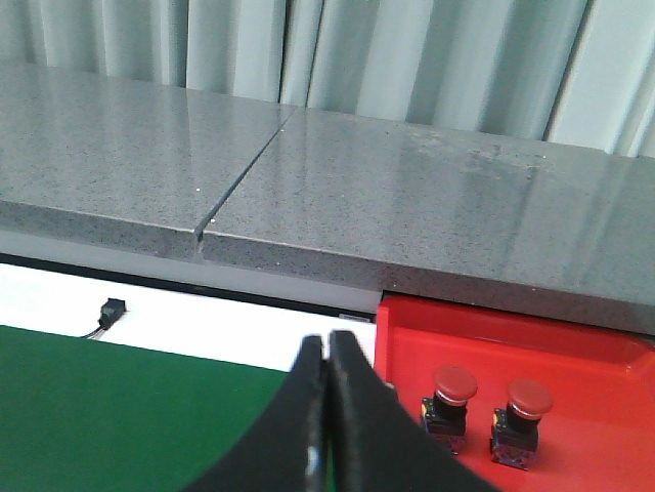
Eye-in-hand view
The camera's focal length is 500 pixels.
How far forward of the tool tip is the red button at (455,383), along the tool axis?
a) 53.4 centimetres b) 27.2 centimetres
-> b) 27.2 centimetres
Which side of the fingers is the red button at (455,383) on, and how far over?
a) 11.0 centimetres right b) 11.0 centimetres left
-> a) 11.0 centimetres right
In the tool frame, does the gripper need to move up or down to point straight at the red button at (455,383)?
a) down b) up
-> a) down
